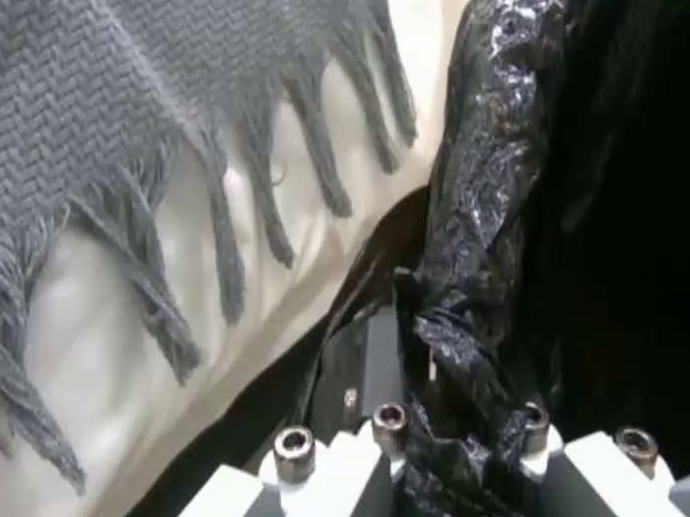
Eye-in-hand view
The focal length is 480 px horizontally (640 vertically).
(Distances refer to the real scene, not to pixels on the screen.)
How long would a straight line from the spot at (379, 157) to the spot at (59, 110) be? Around 22.4 cm.
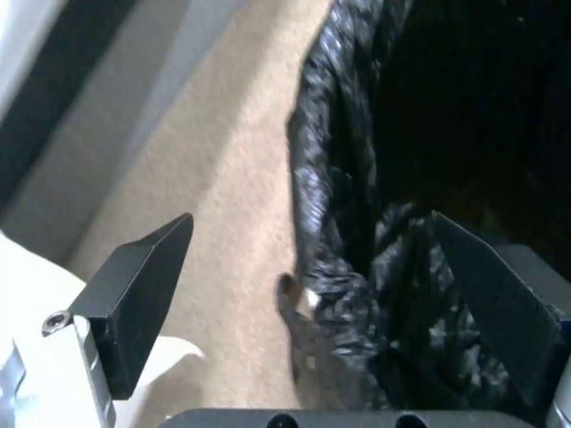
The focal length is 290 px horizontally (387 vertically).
How long would a straight line from the spot at (250, 192) to the spot at (232, 242) be? Around 6.2 cm.
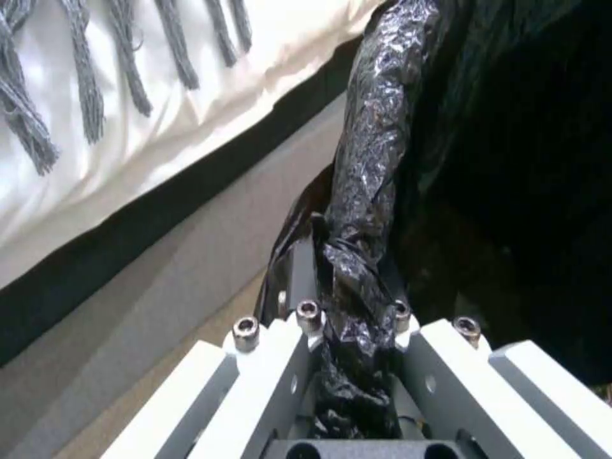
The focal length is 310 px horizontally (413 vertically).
How long would a straight line from the spot at (203, 147) to the spot at (169, 288) be? Around 19.5 cm.
